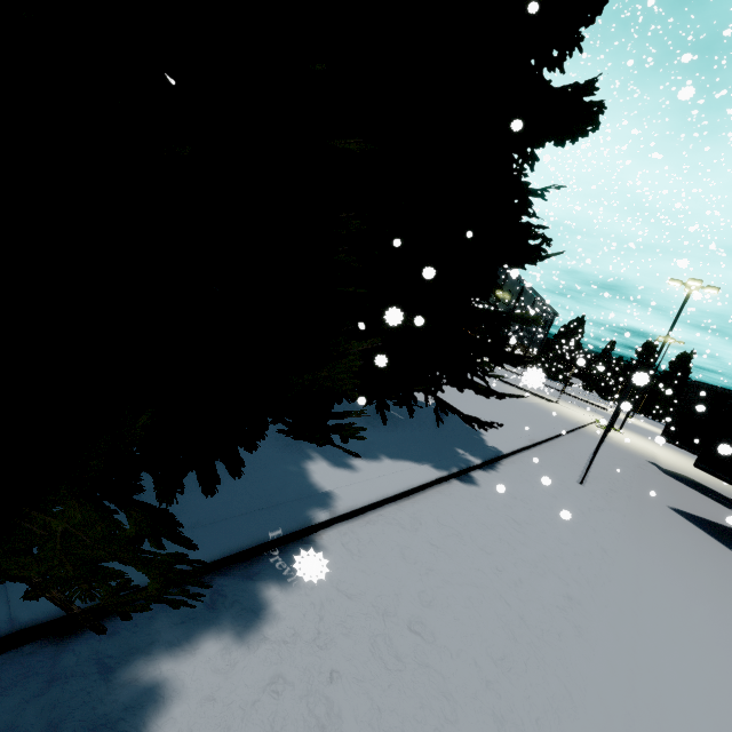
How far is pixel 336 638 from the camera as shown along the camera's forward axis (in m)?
2.70

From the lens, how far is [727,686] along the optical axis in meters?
3.92

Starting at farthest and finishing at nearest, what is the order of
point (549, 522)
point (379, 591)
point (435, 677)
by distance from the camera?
point (549, 522)
point (379, 591)
point (435, 677)

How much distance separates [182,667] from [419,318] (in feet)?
15.7

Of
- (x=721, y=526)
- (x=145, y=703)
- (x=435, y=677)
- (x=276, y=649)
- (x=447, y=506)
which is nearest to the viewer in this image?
(x=145, y=703)

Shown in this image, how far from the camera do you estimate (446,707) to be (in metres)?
2.51

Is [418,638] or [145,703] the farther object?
[418,638]

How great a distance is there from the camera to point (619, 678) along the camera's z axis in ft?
11.4

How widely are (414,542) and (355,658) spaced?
1721 mm

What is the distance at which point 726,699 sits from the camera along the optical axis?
3.72 meters

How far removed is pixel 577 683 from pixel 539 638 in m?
0.39

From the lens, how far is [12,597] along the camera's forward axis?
206 centimetres

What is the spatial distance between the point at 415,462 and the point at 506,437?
520 cm

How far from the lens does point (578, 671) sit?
3.34 meters

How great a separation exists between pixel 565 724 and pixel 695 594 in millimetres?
4781

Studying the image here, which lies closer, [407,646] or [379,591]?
[407,646]

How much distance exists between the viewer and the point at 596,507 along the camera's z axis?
25.6 feet

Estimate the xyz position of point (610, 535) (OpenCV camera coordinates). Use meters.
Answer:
(4.45, 3.09, 6.67)

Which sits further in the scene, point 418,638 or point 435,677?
point 418,638

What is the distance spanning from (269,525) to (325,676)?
127 centimetres

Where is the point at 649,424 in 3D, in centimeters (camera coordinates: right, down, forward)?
(3531, 735, 4566)

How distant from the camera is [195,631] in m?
2.40

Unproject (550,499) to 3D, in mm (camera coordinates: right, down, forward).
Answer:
(3649, 2632, 7230)
